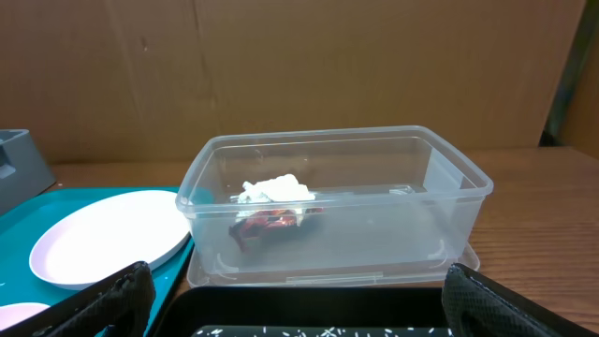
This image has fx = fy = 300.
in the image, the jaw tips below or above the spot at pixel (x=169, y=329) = Above.
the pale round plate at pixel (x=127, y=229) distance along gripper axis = 26 centimeters.
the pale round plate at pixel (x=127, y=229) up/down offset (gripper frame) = Down by 18 centimeters.
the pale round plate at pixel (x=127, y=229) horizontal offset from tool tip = Left by 23 centimeters.
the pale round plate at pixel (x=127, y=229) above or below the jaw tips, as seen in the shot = Above.
